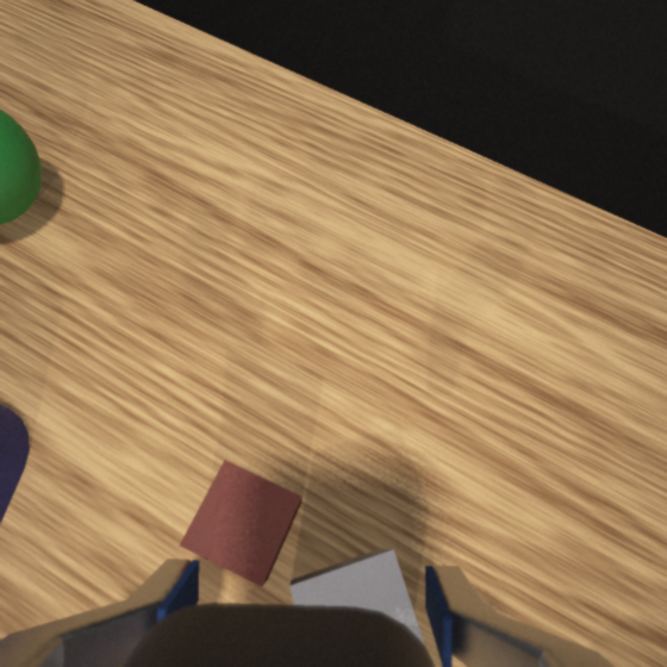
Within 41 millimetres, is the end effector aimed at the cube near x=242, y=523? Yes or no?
Yes.
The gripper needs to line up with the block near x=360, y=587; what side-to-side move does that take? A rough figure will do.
Right by 15 millimetres.
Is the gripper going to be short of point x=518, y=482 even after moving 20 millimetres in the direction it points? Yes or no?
Yes.
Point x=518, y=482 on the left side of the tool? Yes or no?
No.
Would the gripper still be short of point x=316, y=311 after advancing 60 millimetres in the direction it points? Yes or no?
Yes.
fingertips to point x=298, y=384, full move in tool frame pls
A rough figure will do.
Left by 11 millimetres, up by 52 millimetres and forward by 67 millimetres.
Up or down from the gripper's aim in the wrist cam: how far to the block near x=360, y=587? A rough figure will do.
Down by 8 millimetres.
